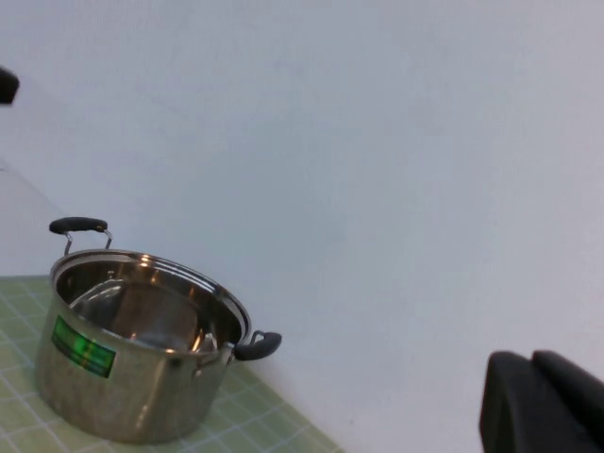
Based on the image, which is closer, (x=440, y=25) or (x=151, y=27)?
(x=440, y=25)

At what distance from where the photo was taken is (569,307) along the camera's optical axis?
55.8cm

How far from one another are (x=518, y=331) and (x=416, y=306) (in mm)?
107

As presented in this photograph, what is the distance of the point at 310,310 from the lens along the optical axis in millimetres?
710

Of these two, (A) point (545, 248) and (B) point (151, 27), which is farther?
(B) point (151, 27)

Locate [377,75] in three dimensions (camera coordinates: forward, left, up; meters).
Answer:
(0.638, -0.085, 0.182)

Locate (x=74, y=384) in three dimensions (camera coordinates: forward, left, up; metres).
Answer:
(0.509, 0.199, -0.128)

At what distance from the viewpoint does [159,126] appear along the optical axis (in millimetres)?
826

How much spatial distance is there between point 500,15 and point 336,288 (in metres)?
0.340

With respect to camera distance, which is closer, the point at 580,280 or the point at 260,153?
the point at 580,280

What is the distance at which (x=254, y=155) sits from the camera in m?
0.738

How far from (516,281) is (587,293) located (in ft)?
0.209

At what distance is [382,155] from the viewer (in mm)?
644

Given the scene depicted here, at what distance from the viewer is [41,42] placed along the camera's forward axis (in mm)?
932

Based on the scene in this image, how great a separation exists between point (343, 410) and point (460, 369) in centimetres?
15.8

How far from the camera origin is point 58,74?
919 mm

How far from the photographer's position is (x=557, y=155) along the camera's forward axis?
0.553 meters

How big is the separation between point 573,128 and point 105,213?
26.17 inches

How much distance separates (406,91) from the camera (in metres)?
0.623

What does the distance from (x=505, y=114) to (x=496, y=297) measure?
18.5 cm

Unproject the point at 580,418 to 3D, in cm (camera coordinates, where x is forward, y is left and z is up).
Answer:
(9.2, -4.5, -2.9)
